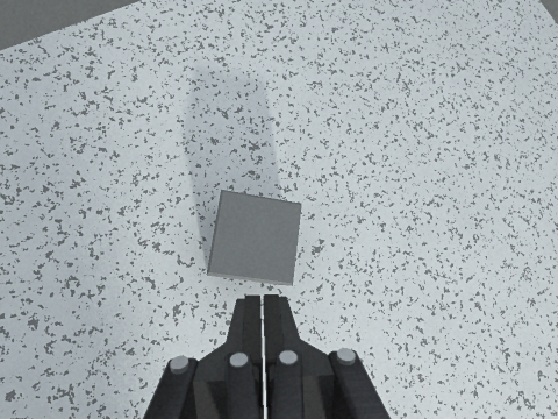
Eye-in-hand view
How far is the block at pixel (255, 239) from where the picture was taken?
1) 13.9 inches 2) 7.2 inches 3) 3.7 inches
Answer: 2
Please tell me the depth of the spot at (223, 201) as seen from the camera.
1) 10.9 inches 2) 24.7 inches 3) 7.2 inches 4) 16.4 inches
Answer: 3
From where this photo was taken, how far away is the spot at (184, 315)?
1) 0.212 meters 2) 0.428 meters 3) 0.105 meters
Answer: 1
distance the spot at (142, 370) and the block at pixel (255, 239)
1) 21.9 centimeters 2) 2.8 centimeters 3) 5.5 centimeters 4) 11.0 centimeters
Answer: 4
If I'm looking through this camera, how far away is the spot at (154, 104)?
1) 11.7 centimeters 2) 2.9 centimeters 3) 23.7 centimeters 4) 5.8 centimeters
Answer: 3
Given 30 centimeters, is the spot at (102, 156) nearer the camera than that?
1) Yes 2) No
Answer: 1
